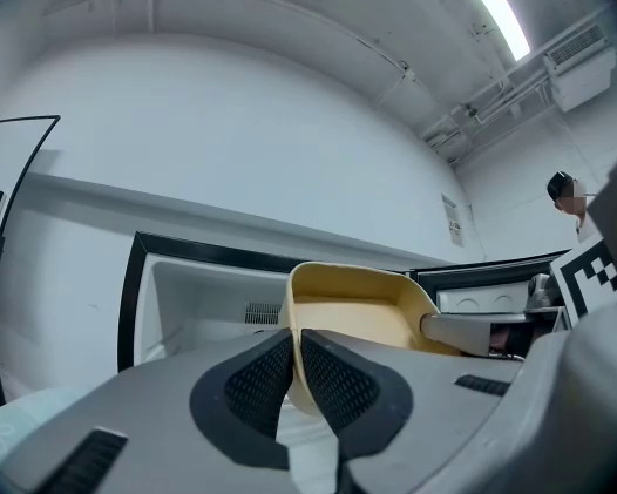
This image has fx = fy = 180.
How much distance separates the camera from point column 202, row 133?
65 cm
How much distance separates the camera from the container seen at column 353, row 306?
16 cm
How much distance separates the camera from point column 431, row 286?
25 cm
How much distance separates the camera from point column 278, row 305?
40 cm
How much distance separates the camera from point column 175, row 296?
23 cm
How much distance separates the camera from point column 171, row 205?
61 cm
